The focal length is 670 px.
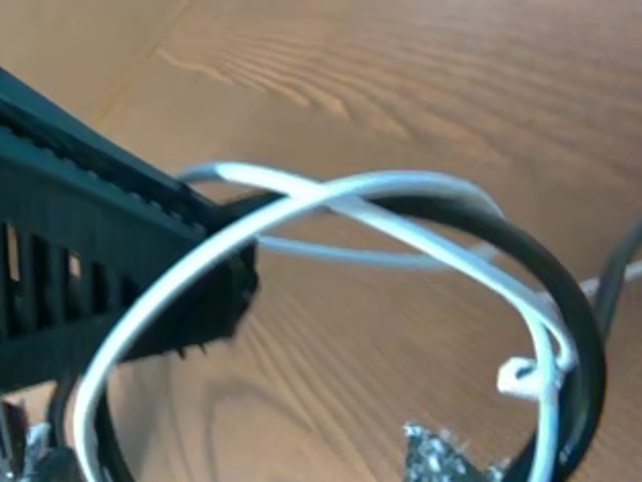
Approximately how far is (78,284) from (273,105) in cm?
51.1

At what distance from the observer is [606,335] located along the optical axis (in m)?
0.293

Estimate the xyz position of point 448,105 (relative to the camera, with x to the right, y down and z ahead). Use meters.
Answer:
(0.079, -0.086, 0.443)

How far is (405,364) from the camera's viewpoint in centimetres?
35.2

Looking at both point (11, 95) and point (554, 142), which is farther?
point (554, 142)

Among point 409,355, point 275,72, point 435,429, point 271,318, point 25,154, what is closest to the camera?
point 25,154

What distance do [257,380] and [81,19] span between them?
64.3 cm

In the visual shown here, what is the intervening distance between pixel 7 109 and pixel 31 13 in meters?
0.828

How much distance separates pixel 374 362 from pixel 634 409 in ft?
0.431

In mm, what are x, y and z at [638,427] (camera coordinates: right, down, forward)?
(119, 71, 268)

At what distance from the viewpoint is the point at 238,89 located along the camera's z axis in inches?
26.06

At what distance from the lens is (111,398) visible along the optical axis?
51.4 cm

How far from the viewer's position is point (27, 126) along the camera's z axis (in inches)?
4.17

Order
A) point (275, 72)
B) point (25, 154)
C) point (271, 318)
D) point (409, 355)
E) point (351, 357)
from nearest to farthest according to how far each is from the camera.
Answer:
point (25, 154) < point (409, 355) < point (351, 357) < point (271, 318) < point (275, 72)

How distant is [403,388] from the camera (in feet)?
1.132

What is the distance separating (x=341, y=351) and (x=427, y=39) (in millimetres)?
242

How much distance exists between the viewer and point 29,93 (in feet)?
0.375

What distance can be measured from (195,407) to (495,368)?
21.2 cm

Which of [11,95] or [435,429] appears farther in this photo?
[435,429]

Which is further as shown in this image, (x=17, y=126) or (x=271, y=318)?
(x=271, y=318)

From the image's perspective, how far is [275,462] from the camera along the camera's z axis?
37.1cm

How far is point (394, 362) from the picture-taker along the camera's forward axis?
35.8 cm

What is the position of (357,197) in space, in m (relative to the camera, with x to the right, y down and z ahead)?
(0.005, -0.006, 0.102)
